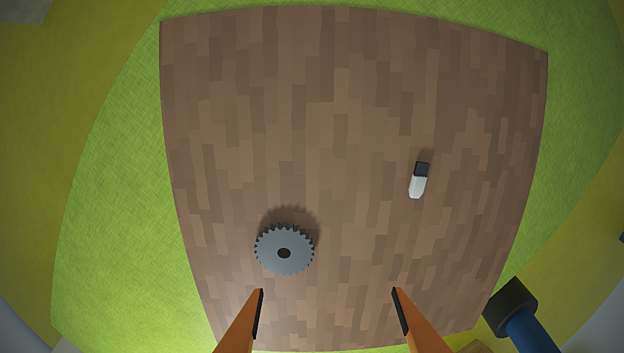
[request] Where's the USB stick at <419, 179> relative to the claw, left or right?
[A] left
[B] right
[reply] [B]
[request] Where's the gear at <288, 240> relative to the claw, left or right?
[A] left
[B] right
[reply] [A]
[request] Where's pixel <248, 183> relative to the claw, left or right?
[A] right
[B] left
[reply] [B]
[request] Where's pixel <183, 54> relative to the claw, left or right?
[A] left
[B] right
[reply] [A]
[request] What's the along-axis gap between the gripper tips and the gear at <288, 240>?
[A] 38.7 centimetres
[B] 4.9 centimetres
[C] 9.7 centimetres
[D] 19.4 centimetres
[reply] [C]
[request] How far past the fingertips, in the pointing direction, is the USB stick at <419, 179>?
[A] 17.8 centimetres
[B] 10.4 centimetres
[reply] [B]
